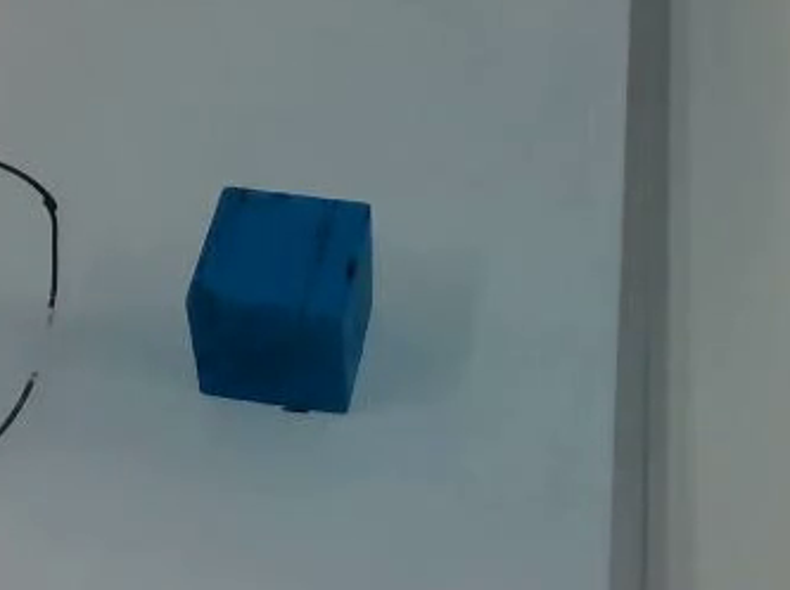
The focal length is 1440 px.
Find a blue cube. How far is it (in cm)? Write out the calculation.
Pixel: (281, 292)
Endpoints: (267, 402), (293, 195)
Size in the image = sqrt((293 - 267)**2 + (402 - 195)**2) = 209 px
Actual size ~ 6.7 cm
Distance from the camera = focal length * actual size / size in the image = 1440 * 6.7 / 209 = 46.2 cm
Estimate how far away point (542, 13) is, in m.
0.598
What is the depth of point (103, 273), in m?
0.506
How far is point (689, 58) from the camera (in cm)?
58.8
